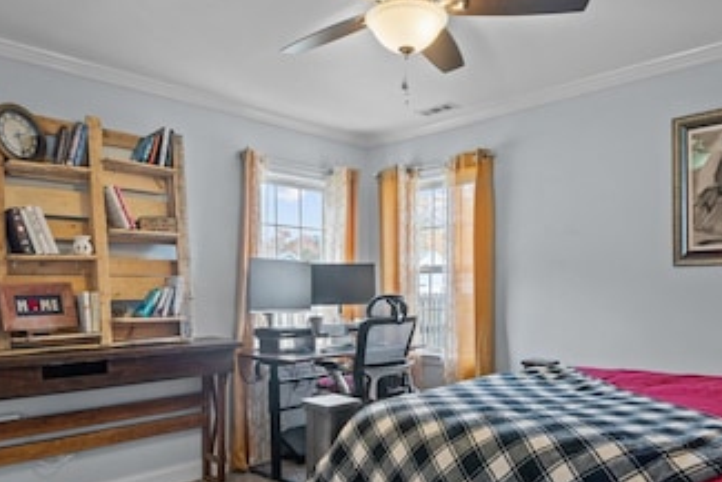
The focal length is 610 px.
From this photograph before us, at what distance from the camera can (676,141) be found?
10.7ft

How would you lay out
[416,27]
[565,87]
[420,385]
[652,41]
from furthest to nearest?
[420,385] → [565,87] → [652,41] → [416,27]

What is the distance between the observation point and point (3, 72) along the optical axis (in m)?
3.29

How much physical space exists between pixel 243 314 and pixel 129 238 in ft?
2.79

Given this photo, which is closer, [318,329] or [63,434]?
[63,434]

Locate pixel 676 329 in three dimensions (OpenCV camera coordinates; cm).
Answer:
(172, 49, 319)

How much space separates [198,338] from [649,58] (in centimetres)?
304

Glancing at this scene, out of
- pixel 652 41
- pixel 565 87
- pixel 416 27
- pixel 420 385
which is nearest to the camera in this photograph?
pixel 416 27

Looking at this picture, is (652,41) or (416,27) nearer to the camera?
(416,27)

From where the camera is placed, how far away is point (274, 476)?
3.67 m

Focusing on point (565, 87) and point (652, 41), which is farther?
point (565, 87)

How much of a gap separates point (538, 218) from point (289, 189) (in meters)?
1.81

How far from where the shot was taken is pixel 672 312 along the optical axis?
3.22m

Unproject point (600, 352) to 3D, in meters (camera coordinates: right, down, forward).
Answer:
(1.44, 0.67, 3.52)

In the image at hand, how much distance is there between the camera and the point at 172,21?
2978 millimetres

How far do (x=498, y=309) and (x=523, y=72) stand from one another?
5.03 ft

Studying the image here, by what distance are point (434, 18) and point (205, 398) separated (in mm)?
2561

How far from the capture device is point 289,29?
3.03 metres

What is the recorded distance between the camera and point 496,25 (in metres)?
2.94

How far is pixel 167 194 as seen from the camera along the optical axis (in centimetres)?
384

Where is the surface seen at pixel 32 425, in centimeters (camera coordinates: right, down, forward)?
(-163, 93, 312)

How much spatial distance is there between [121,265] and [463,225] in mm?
2200

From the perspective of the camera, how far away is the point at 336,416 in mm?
2054
